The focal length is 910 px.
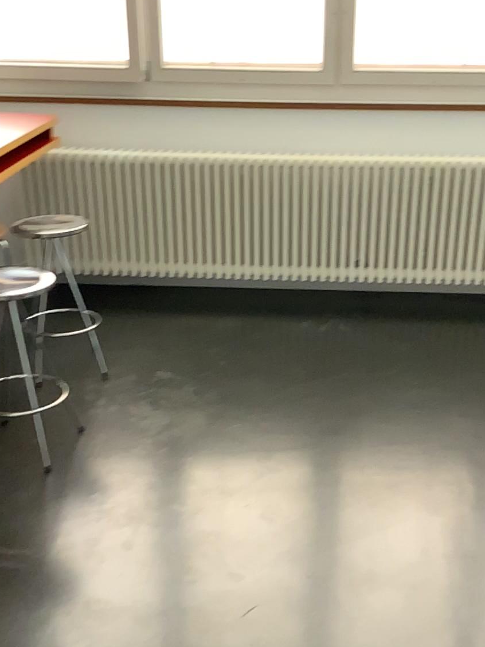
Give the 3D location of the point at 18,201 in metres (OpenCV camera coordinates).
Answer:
(-1.06, -0.58, 4.42)

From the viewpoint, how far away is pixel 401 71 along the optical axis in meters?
4.24

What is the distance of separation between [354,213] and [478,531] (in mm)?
2062

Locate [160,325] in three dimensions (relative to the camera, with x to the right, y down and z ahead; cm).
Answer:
(-37, 1, 415)

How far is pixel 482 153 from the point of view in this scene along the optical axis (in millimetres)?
4193

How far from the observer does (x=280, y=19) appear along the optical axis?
4.30 meters

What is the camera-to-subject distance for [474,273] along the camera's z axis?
436cm

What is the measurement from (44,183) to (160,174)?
22.1 inches

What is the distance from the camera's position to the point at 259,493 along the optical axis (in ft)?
9.34

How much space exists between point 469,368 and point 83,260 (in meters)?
2.00

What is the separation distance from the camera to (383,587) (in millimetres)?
2394

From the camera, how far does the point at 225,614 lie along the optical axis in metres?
2.31

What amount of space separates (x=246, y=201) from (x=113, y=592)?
7.83ft

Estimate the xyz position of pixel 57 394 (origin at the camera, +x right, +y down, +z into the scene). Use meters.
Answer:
(-0.70, 0.27, 3.49)

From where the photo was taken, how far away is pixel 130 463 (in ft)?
9.91

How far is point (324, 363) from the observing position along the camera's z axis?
3.73m

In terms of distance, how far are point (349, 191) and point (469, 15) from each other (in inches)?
38.2
